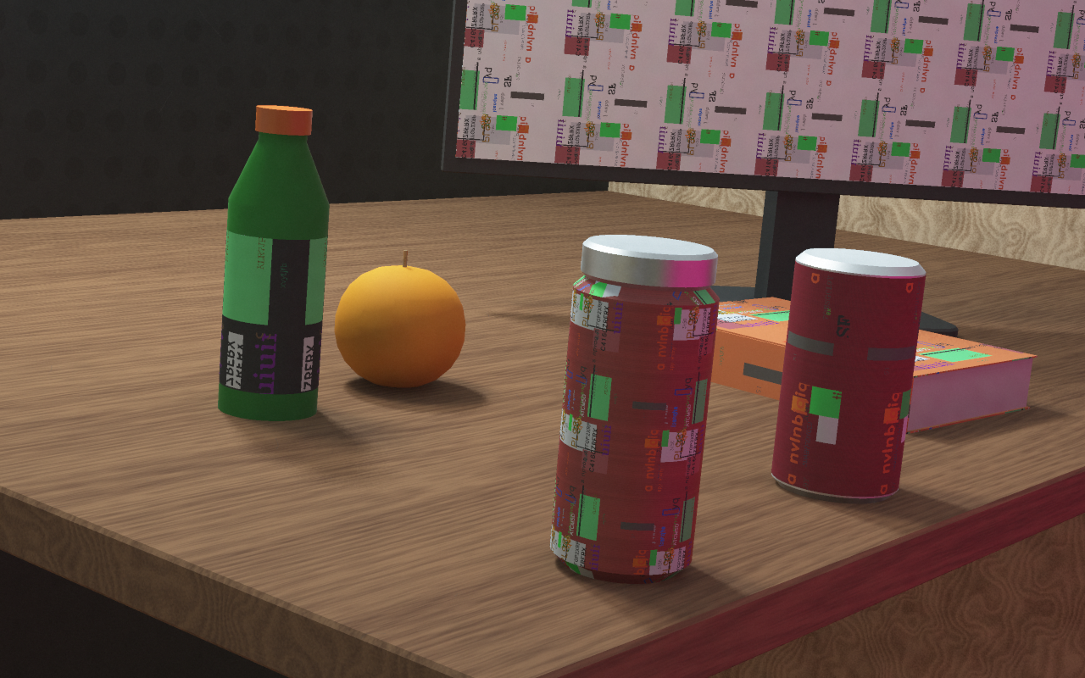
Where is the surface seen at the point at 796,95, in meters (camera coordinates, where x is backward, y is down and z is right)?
(-1.386, -0.194, 0.202)

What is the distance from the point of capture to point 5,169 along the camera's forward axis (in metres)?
1.577

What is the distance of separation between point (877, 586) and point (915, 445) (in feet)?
0.715

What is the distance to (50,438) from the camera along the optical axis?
34.49 inches

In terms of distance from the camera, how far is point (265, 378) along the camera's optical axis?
3.094 ft

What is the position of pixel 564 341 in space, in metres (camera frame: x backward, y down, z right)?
(-1.245, 0.002, 0.015)

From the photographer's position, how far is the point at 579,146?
1.346 metres

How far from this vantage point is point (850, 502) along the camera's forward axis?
0.883 metres

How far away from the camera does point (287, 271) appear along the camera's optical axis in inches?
36.77

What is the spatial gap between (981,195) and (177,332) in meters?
0.682

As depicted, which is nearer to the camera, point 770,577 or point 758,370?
point 770,577

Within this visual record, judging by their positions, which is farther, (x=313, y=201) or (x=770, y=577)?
(x=313, y=201)

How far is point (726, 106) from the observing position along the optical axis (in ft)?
4.501

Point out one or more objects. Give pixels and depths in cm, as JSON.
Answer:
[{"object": "can", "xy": [848, 375], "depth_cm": 86.8}, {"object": "monitor", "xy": [777, 104], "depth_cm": 138.3}]

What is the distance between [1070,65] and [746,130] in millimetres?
290

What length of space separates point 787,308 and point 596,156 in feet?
0.683

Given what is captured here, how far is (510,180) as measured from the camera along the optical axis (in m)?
2.132

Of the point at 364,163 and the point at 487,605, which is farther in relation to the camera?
the point at 364,163
